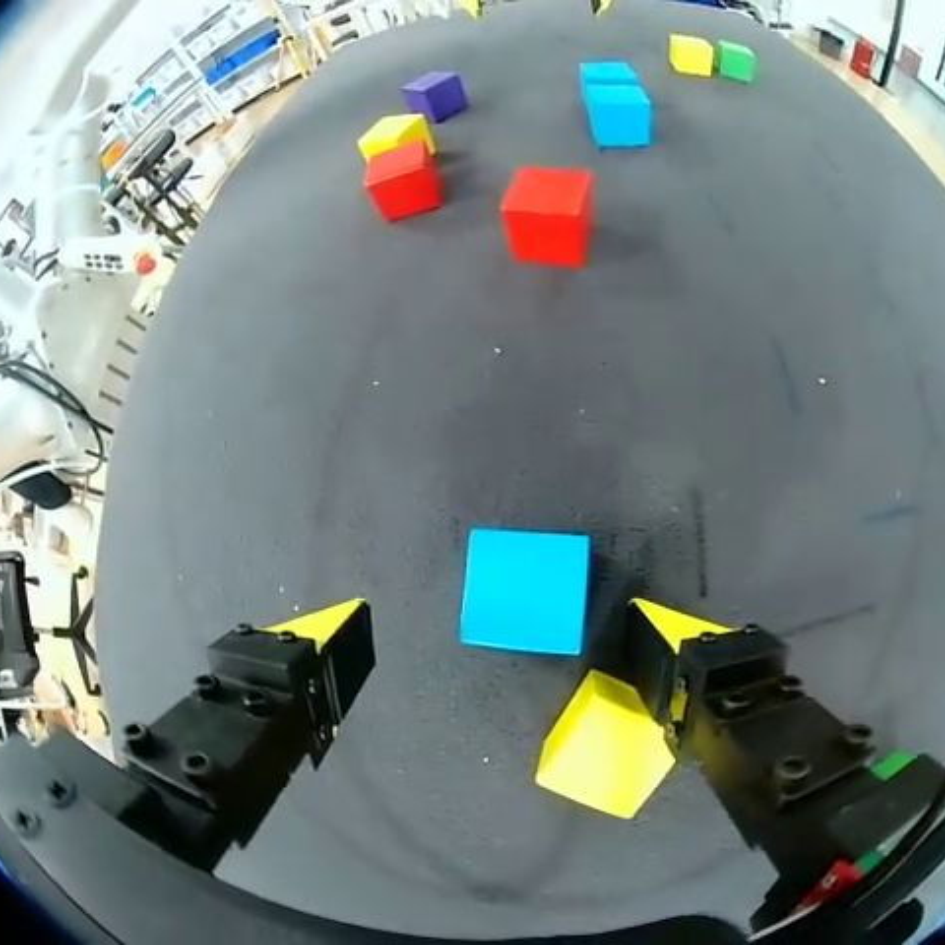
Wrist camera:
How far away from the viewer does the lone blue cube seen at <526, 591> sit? Roughly 4 in
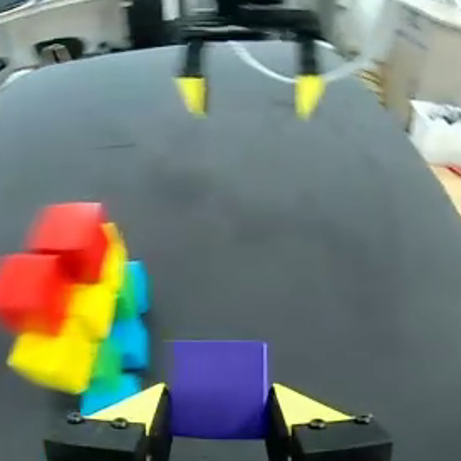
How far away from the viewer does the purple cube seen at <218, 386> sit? Roughly 4 in
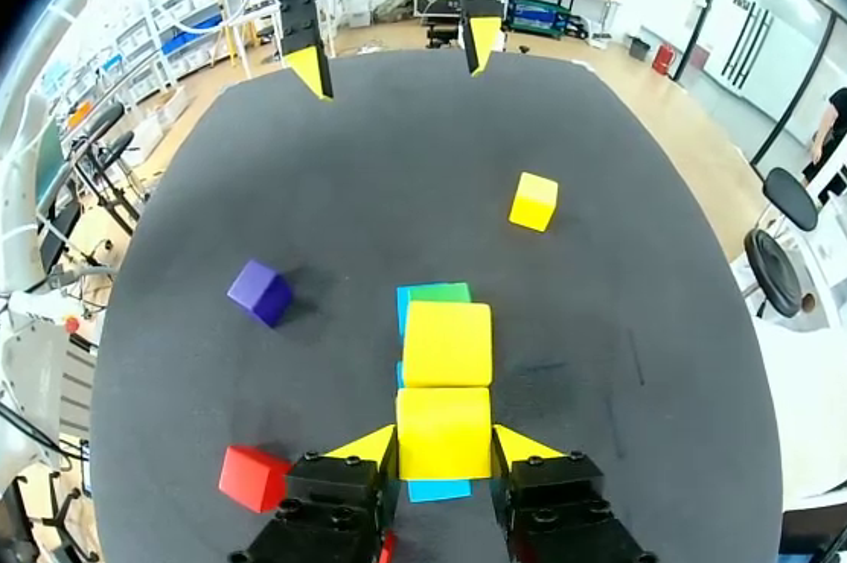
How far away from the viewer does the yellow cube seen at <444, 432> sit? Roughly 4 in
